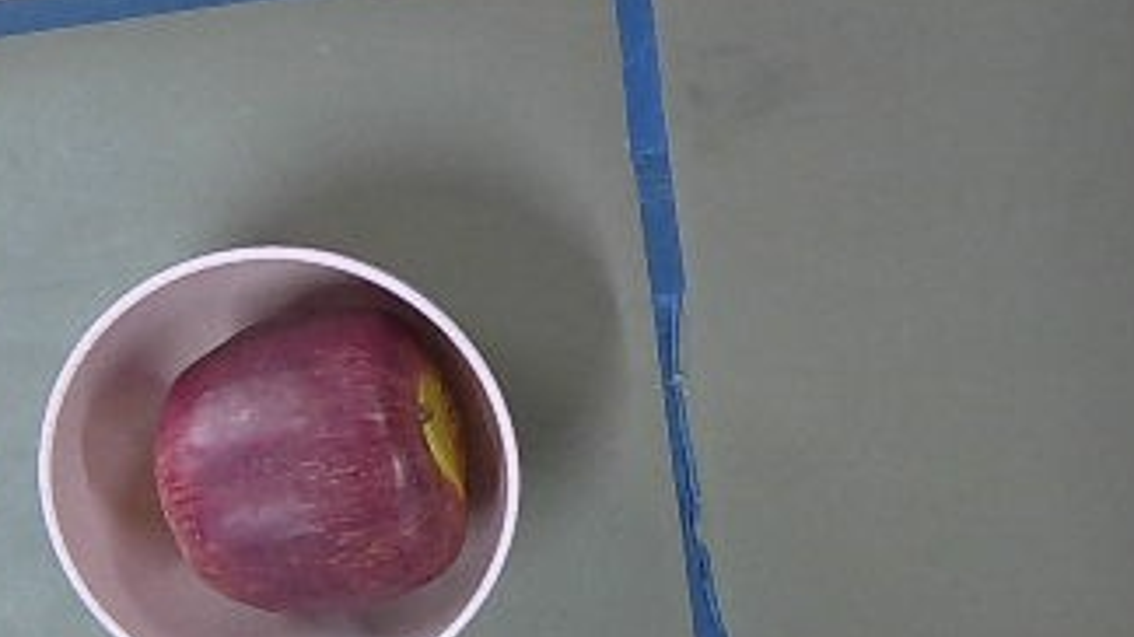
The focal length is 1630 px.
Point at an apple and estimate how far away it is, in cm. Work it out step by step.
Location: (309, 435)
Endpoints: (158, 492), (461, 437)
Span in pixels = √((461 - 158)² + (492 - 437)²) = 308 px
True span ≈ 7.6 cm
Depth = focal length · true span / span in pixels = 1630 · 7.6 / 308 = 40.2 cm
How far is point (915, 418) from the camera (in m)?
0.46
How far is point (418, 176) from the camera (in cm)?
44.9
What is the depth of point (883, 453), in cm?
46.5
